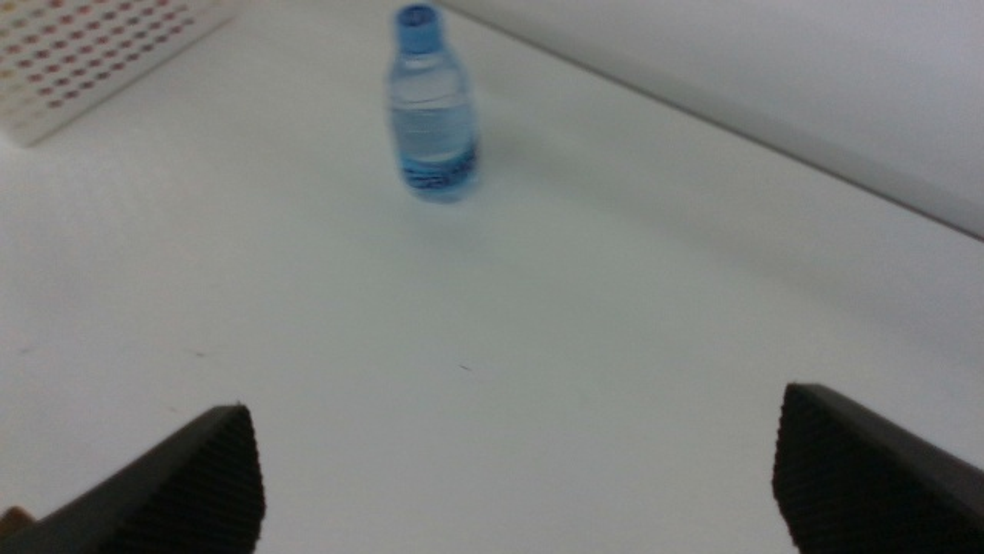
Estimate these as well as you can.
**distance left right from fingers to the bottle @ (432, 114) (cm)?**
left 4.8 cm

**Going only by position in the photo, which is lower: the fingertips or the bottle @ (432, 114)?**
the fingertips

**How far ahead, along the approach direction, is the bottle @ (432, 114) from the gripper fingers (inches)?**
approximately 15.9 in

